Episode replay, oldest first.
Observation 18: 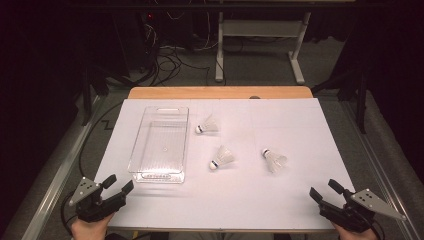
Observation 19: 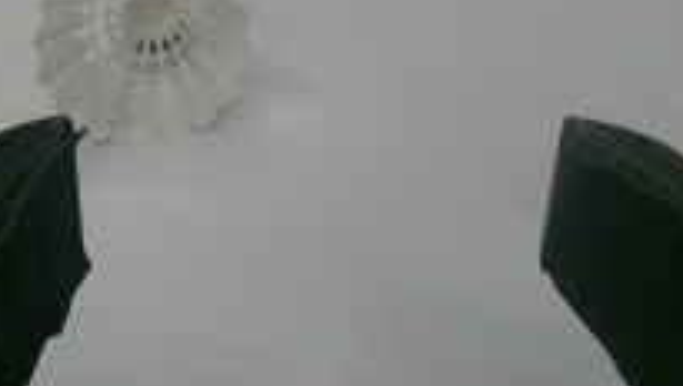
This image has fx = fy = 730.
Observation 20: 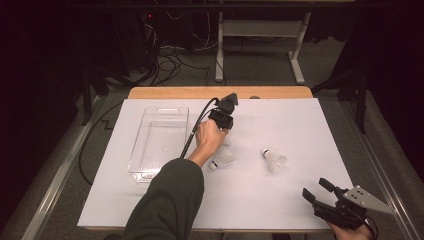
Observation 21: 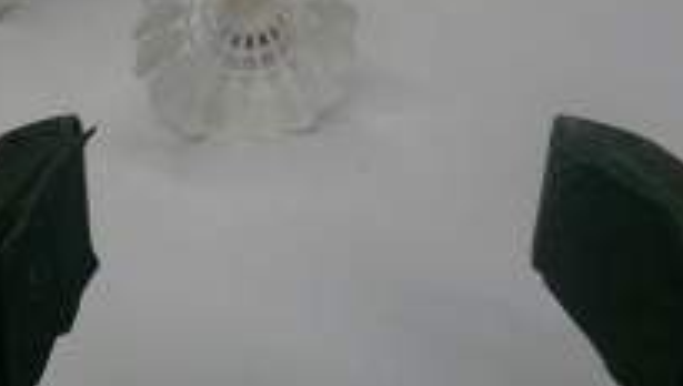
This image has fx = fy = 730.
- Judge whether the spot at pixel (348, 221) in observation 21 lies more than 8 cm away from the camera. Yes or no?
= yes
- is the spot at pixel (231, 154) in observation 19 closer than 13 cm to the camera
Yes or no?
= no
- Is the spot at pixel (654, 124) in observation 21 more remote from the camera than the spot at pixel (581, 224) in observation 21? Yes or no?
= yes
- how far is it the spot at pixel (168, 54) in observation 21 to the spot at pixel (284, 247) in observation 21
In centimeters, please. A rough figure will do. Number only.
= 7
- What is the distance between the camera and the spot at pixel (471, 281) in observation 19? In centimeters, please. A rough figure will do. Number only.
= 18
